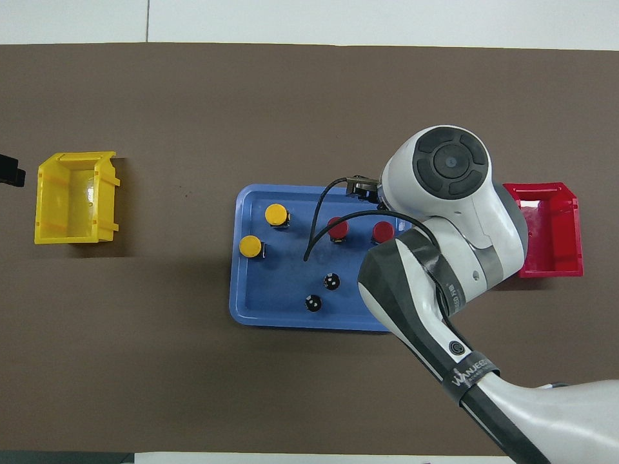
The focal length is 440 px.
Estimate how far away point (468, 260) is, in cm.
43.2
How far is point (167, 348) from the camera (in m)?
0.84
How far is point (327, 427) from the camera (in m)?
0.82
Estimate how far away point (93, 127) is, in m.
0.88
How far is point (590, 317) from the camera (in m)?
0.84
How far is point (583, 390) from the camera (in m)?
0.35
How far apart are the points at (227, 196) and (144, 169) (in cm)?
17.5
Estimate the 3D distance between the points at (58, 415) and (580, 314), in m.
0.99
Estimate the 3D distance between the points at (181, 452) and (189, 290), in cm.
29.5
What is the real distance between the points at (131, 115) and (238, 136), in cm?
21.8
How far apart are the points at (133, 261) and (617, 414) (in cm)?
79.0
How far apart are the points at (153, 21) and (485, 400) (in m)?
0.93
